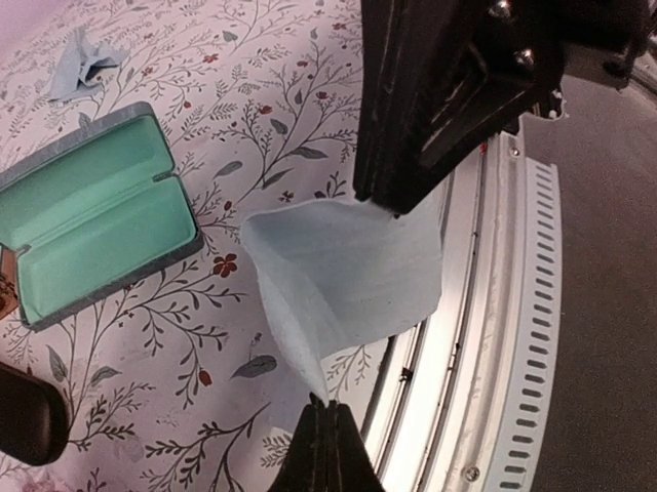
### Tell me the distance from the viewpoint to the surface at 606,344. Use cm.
21.5 cm.

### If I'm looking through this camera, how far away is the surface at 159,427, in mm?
183 mm.

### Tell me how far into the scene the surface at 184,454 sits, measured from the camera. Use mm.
177 mm.

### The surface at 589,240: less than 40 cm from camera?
Yes.

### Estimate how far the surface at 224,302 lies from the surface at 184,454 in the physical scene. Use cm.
10.4 cm.

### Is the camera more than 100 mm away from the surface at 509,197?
Yes.

